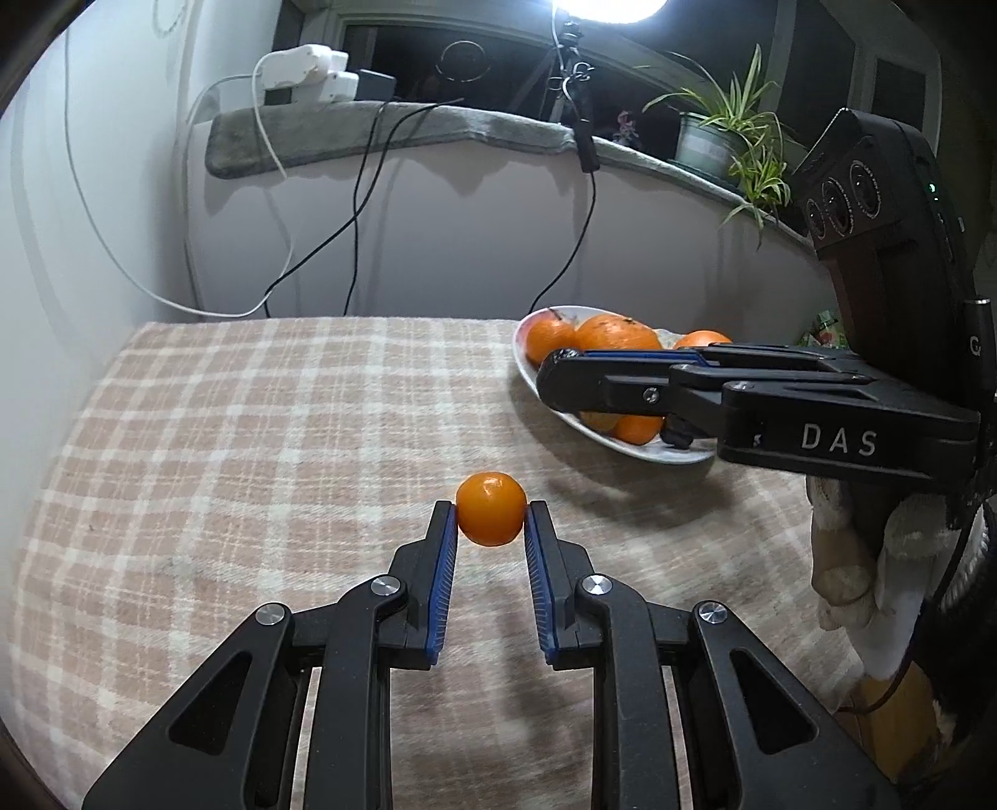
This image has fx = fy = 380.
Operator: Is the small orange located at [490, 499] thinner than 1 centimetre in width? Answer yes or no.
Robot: no
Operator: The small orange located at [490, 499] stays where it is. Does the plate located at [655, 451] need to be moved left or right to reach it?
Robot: left
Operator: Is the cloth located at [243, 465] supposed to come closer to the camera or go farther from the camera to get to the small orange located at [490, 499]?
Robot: closer
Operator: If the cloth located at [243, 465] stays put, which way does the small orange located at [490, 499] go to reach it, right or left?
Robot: left
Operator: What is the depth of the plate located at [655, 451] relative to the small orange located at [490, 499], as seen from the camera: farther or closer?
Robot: farther
